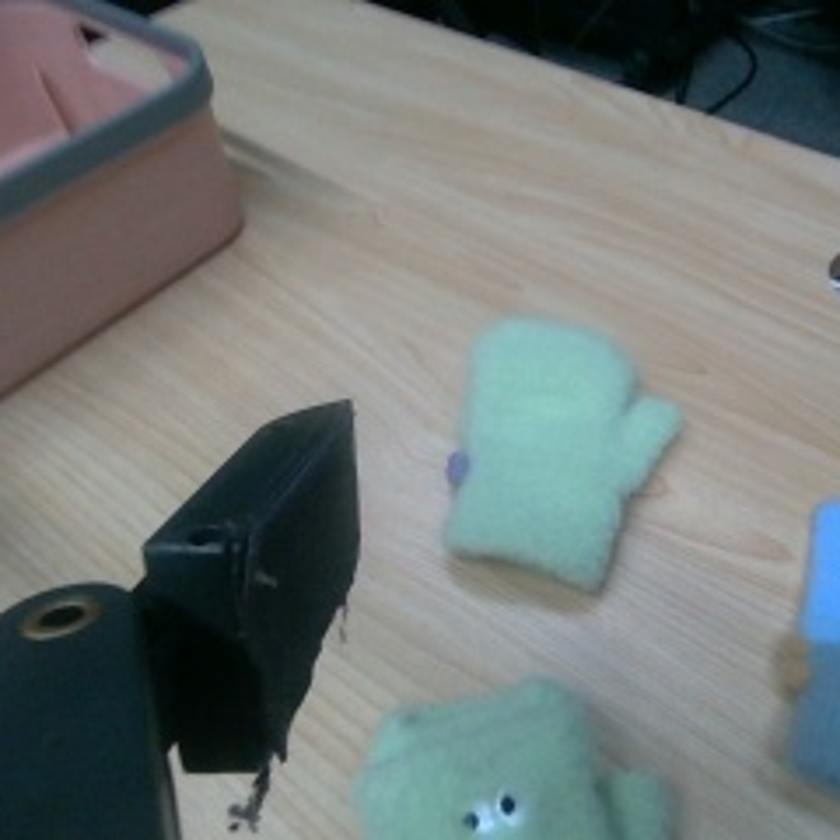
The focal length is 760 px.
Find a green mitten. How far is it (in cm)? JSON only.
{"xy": [565, 435], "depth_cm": 28.7}
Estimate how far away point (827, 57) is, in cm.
168.1
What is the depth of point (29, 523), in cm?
29.3
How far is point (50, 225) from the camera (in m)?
0.310
